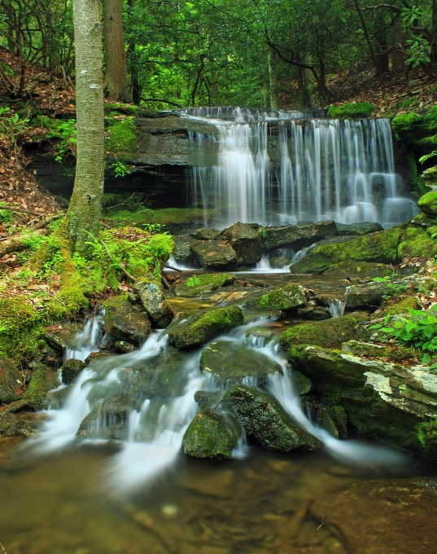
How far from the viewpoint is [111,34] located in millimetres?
12727

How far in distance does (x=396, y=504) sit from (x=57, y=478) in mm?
2720

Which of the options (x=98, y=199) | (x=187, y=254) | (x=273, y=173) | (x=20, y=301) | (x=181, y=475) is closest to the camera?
(x=181, y=475)

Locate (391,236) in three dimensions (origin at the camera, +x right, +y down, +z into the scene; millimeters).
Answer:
(3620, -841, 8680)

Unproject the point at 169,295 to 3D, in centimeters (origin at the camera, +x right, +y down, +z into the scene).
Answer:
(-85, 32, 725)

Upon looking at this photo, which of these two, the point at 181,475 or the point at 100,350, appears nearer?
the point at 181,475

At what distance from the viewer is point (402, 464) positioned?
139 inches

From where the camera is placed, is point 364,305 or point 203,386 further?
point 364,305

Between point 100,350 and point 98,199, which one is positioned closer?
point 100,350

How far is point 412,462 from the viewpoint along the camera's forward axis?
11.6ft

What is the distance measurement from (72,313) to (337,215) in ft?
30.4

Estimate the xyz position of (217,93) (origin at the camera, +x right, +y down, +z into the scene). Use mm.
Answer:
(-44, -10031, 22719)

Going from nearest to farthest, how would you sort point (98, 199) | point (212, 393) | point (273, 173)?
point (212, 393), point (98, 199), point (273, 173)

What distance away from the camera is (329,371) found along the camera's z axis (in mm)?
4051

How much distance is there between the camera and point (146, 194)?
38.9ft

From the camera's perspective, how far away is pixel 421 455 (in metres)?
3.59

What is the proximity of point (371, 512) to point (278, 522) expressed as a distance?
65 cm

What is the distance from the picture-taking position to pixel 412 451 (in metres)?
3.67

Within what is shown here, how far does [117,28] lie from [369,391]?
13.3 metres

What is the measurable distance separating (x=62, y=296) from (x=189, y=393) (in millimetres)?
2409

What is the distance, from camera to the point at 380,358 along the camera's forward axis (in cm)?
372

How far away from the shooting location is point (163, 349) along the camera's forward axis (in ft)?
16.9

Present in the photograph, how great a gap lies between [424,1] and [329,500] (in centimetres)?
1951
